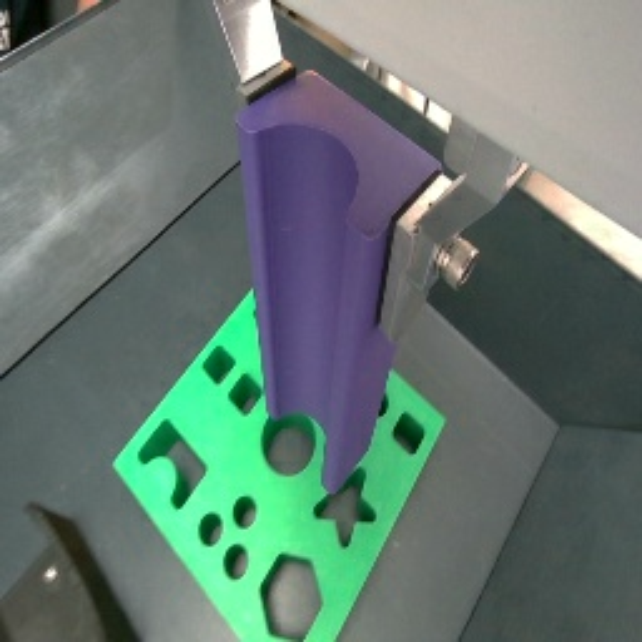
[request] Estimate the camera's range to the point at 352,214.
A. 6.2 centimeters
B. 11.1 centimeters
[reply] B.
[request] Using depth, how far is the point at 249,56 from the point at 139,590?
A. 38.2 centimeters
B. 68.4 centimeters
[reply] A.
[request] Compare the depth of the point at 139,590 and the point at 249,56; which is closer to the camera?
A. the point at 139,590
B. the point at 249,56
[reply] B.
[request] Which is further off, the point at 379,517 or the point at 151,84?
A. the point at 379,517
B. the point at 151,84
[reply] B.
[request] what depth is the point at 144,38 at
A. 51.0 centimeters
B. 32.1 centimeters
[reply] A.
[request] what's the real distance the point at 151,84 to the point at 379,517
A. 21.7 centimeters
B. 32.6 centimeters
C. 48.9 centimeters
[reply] C.
